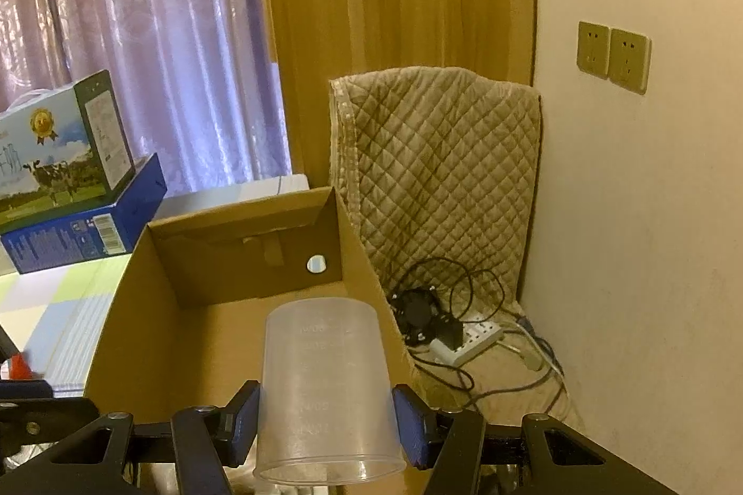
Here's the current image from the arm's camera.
- Which would need the larger protective sleeve, the quilted cover @ (434,152) or the translucent plastic cup?
- The quilted cover.
- Which would use up less space in a suitcase: the translucent plastic cup or the quilted cover @ (434,152)?
- The translucent plastic cup.
- If every pixel's x were replaced by width minus x, which side would the cardboard box @ (202,283) land on, left or right?
- Right.
